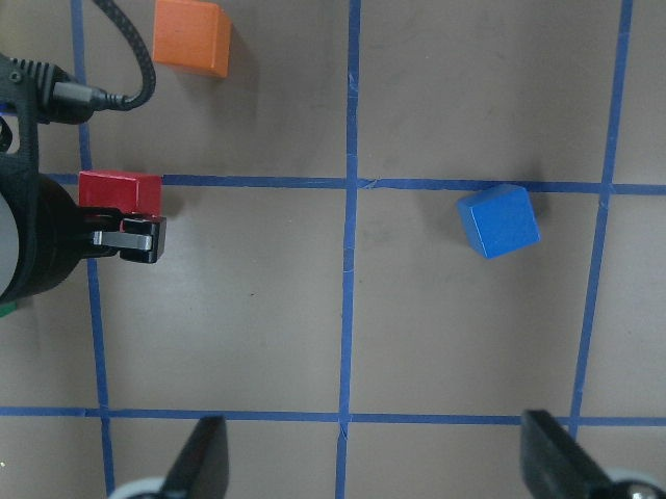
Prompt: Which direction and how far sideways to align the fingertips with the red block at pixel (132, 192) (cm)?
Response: 18.0 centimetres left.

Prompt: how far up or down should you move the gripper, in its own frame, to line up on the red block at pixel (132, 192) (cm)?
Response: 7.8 centimetres up.

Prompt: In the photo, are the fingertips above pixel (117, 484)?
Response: Yes.

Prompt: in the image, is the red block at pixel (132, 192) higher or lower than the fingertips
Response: Higher.

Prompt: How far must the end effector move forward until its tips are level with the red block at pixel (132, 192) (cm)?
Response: Roughly 25.0 centimetres.

